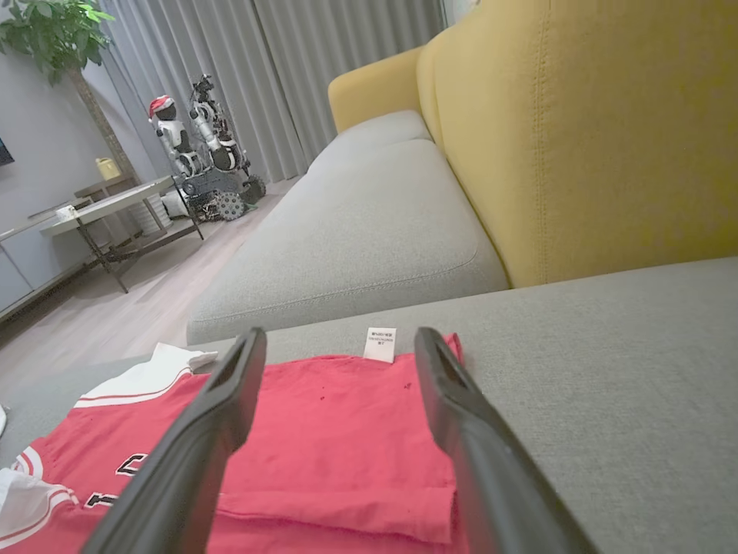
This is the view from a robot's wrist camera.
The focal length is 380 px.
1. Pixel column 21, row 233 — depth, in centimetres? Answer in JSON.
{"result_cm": 197.7}
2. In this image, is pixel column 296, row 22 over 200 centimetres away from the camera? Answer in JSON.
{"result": true}
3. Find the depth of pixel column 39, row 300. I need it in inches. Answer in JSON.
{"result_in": 94.3}
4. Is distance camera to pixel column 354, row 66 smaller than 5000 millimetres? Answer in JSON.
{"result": true}
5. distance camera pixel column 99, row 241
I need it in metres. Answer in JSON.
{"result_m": 2.617}
